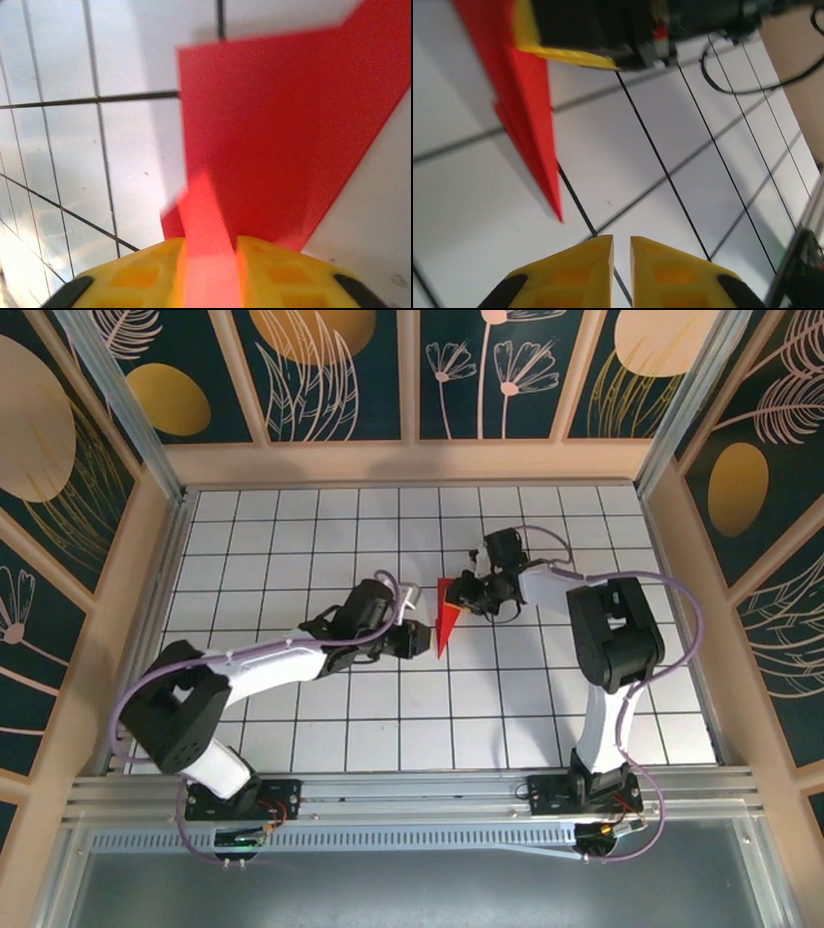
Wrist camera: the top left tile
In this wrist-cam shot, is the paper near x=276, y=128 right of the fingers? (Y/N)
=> Y
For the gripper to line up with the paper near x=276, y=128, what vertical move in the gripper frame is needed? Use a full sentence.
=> Looking through the wrist camera, the vertical separation between the gripper's forward line and the paper near x=276, y=128 is 4.3 cm up.
